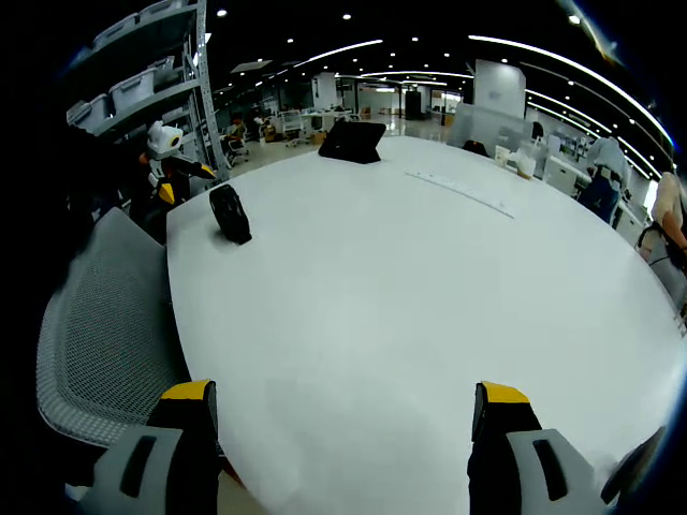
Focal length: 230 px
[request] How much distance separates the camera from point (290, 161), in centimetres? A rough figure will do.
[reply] 71
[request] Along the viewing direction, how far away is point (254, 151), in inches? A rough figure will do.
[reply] 130
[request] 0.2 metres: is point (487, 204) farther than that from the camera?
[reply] yes
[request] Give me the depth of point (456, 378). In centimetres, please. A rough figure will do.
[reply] 17
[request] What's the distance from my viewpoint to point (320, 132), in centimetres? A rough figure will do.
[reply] 347
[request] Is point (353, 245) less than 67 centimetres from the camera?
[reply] yes
